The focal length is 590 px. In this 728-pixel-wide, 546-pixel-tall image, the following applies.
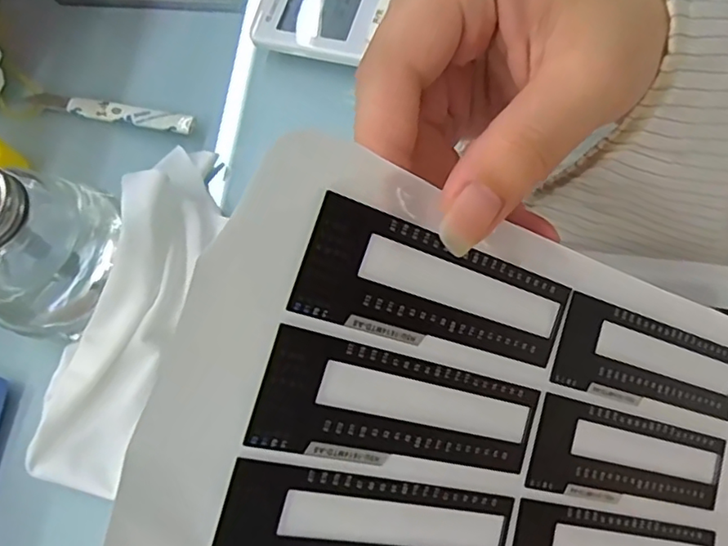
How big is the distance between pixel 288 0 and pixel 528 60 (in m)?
0.222

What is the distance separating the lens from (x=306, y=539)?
0.143 metres

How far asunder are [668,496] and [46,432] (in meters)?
0.263

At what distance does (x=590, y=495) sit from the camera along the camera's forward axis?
0.187 meters

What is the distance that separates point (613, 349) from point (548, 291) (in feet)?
0.118

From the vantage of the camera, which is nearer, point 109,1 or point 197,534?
point 197,534

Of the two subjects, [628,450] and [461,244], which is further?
[628,450]

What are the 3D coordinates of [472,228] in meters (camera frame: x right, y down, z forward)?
(0.028, -0.011, 0.149)

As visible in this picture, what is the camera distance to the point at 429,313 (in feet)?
0.508

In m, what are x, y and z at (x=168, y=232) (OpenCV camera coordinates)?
(-0.098, -0.020, 0.294)

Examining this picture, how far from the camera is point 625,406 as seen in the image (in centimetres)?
19.3

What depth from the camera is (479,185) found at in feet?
0.484

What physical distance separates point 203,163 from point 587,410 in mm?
234

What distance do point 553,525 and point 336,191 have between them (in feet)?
0.410

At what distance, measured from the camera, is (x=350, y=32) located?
329mm

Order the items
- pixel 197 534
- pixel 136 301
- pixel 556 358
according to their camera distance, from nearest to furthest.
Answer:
pixel 197 534 < pixel 556 358 < pixel 136 301

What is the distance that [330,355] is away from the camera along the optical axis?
0.142 meters

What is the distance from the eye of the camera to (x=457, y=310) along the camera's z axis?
0.159 meters

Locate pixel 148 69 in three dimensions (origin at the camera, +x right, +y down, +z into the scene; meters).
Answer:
(-0.133, -0.125, 0.361)

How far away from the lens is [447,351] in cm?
16.0

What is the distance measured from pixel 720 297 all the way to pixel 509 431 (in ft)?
0.413

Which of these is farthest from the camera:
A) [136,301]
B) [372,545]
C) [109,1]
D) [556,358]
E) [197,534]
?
[109,1]

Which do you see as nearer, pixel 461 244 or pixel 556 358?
pixel 461 244
